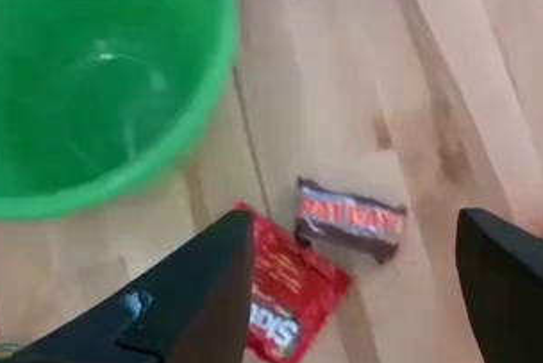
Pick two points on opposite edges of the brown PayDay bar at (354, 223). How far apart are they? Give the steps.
Physical size ≈ 6.0 cm
Edge pixels: (298, 209), (400, 235)
Size in pixels = √((400 − 298)² + (235 − 209)²) = 105 px
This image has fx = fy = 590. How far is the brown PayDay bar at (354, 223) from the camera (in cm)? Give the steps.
Distance = focal length × physical size ÷ size in pixels = 590 × 6.0 ÷ 105 = 33.7 cm
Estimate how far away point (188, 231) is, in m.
0.351
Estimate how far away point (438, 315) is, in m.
0.343
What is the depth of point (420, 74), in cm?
38.2
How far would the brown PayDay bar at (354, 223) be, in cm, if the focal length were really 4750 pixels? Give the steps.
Distance = focal length × physical size ÷ size in pixels = 4750 × 6.0 ÷ 105 = 271.4 cm
